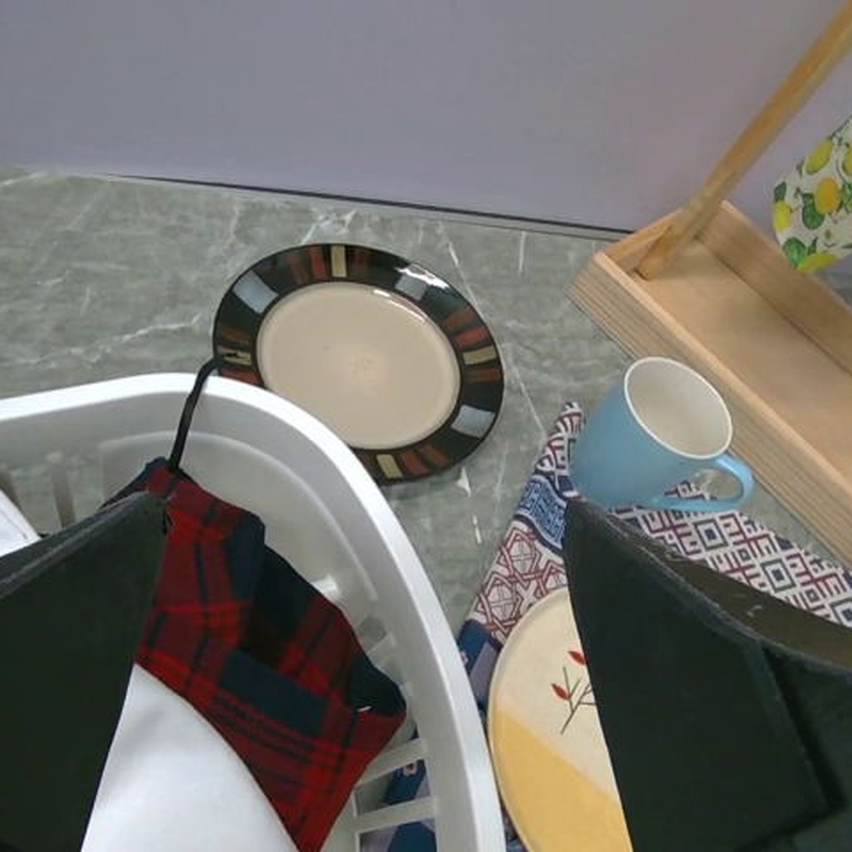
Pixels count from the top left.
Sideways direction for the white basket at pixel column 260, row 453 to reach alignment with the gripper, in image terms: right.
the depth move for the round dark-rimmed plate at pixel column 347, row 329 to reach the white basket at pixel column 260, row 453, relative to the camera, is closer
Relative to the round dark-rimmed plate at pixel column 347, row 329, the gripper is on the right.
